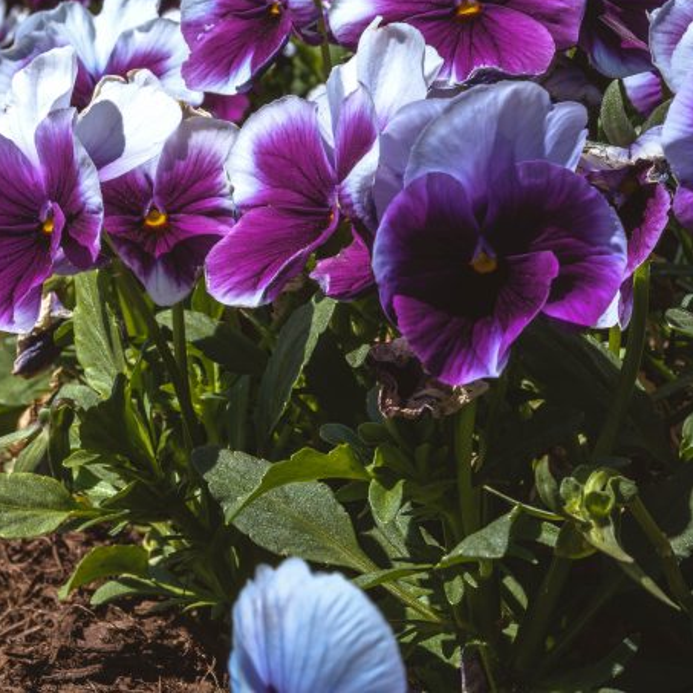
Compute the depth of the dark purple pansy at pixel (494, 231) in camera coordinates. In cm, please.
roughly 44.4 cm
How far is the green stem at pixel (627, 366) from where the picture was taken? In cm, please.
roughly 49.1 cm
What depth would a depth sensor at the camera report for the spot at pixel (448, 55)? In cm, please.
roughly 49.6 cm
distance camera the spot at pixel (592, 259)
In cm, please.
roughly 44.0 cm
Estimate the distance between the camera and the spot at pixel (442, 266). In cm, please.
roughly 44.2 cm
